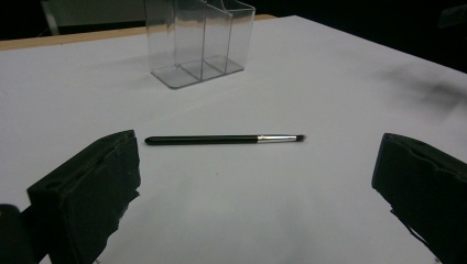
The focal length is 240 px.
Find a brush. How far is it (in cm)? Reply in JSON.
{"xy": [224, 139], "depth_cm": 22.6}
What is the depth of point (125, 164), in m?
0.077
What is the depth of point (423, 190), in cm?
6.8
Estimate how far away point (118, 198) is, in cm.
7.3
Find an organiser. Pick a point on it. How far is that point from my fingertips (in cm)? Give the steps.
Where the fingertips would meet: at (253, 148), depth ≈ 11.4 cm
Organiser: at (199, 41), depth ≈ 27.7 cm
Forward = object depth - fingertip depth = 27.7 - 11.4 = 16.3 cm
Right of the fingertips ≈ -4.9 cm
Down from the fingertips ≈ -11.3 cm
Distance = √(forward² + right² + down²) = √(16.3² + (-4.9)² + (-11.3)²) = 20.4 cm
